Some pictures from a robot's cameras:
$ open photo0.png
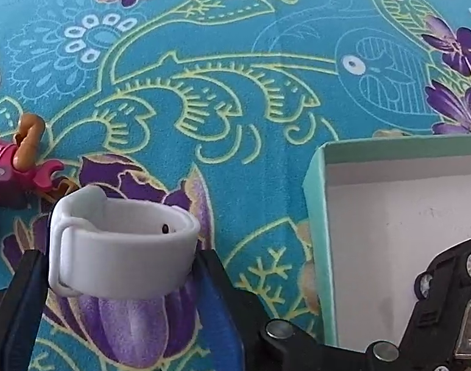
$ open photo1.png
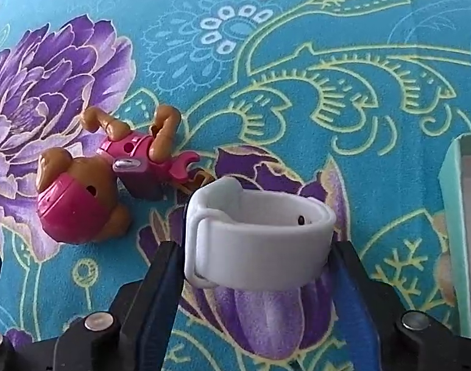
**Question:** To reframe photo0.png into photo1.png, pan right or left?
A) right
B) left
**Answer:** B

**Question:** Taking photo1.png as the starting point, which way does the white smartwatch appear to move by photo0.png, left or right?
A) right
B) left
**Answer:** B

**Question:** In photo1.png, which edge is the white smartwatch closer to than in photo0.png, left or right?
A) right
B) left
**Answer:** A

